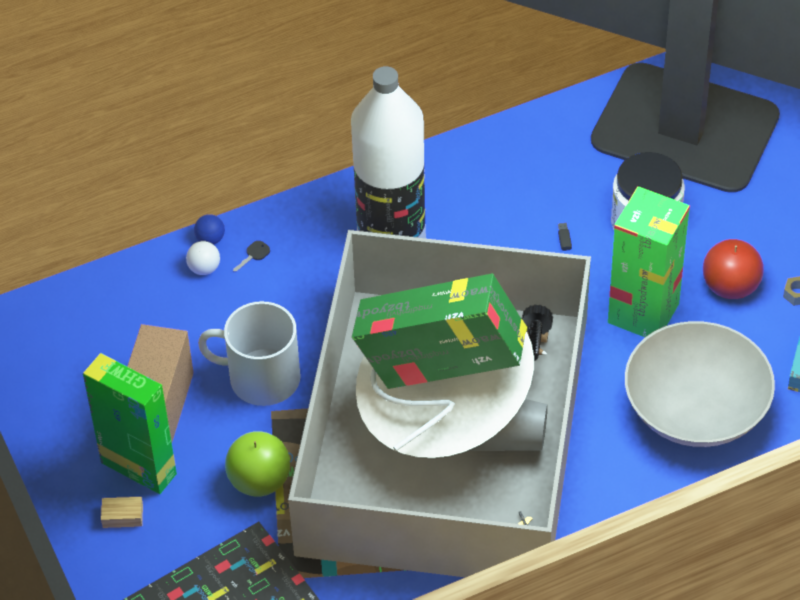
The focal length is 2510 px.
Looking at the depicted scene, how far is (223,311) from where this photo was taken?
3.167 m

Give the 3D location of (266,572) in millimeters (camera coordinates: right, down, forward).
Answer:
(-155, 317, 2914)

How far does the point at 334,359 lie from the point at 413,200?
8.93 inches

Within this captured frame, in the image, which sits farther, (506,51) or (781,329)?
(506,51)

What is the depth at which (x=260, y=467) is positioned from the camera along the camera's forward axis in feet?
9.655

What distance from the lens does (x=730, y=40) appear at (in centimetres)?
317.1

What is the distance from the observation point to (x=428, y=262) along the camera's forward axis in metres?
3.106

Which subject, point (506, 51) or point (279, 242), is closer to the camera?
point (279, 242)

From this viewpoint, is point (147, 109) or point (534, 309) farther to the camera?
point (147, 109)

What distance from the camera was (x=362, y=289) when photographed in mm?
3171

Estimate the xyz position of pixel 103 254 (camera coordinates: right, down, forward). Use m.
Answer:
(-0.506, -0.078, 4.282)

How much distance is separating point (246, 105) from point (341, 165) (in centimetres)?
22.5

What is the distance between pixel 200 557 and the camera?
292.9 centimetres

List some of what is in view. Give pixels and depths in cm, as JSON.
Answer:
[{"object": "bottle", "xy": [389, 160], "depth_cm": 304.1}]

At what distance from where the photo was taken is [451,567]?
2907mm

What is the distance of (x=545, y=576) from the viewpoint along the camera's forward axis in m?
2.350

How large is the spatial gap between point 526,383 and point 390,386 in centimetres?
16.5

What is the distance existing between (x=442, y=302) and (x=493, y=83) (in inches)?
65.64
